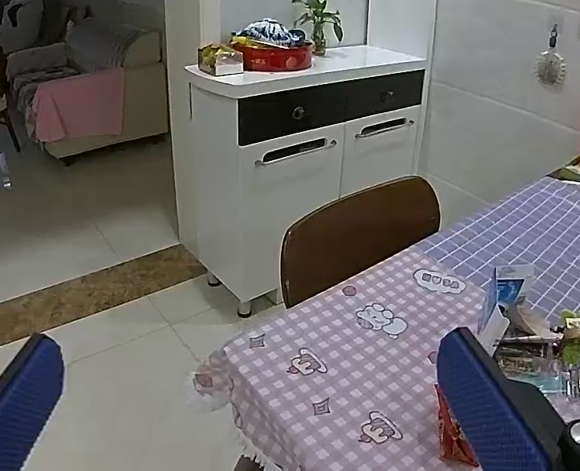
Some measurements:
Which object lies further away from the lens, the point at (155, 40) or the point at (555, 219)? The point at (155, 40).
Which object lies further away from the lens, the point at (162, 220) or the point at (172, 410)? The point at (162, 220).
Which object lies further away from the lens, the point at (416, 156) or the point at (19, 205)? The point at (19, 205).
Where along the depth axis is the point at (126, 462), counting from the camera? Approximately 121cm.
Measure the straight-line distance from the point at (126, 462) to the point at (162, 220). Approximately 141cm.
